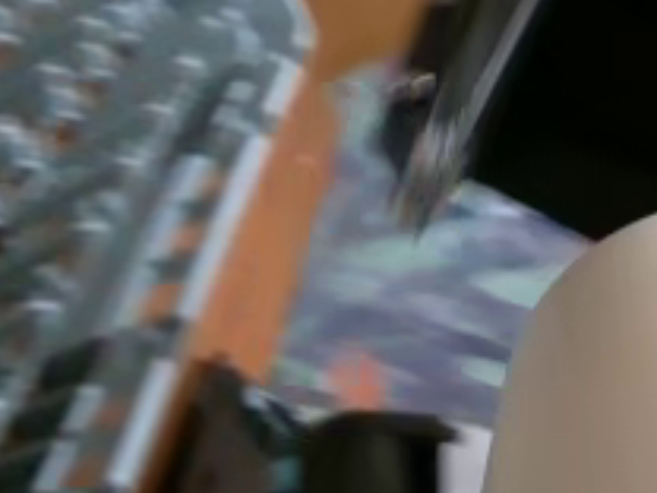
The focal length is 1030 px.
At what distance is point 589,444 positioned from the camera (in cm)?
8.4

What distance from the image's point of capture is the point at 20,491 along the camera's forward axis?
41.3 centimetres

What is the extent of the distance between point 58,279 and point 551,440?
45.3 centimetres

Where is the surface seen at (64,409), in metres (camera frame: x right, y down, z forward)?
(-0.109, 0.069, 0.451)

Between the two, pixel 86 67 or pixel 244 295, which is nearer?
pixel 86 67

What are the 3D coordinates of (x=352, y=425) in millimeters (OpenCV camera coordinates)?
(12, 81, 469)

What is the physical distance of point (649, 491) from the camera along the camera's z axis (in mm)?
71

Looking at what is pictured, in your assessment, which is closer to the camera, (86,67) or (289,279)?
(86,67)

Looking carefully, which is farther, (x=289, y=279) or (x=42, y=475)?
(x=289, y=279)

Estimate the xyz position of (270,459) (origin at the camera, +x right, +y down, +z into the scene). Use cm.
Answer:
(-3.1, 12.2, 59.7)

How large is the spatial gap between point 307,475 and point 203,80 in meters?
0.301

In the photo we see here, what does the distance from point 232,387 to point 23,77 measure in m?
0.206

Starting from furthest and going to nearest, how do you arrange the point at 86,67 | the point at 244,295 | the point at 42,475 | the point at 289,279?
the point at 289,279 > the point at 244,295 > the point at 86,67 > the point at 42,475

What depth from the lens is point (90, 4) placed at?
621mm

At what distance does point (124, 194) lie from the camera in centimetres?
57.3

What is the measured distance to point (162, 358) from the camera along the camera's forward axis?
1.466ft

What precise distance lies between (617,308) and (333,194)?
92.5cm

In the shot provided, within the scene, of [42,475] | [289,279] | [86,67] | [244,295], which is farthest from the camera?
[289,279]

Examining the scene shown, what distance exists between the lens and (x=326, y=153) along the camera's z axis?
907 mm

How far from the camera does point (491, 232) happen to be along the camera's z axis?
1.011 meters

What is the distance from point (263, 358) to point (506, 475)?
1.984 ft

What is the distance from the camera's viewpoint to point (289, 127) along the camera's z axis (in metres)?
0.861

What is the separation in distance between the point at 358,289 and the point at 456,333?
0.115 m
